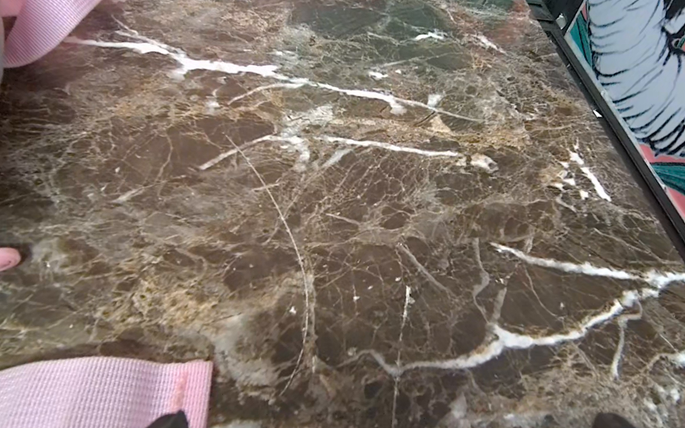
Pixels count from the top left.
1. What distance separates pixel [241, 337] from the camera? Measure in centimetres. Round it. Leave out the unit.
17
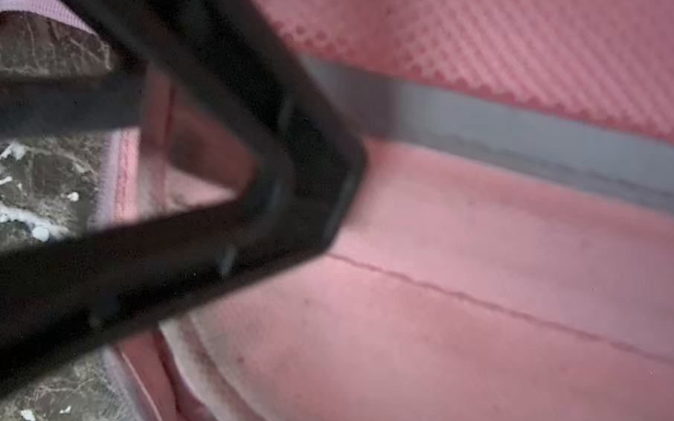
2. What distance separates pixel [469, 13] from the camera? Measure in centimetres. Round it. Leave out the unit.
7
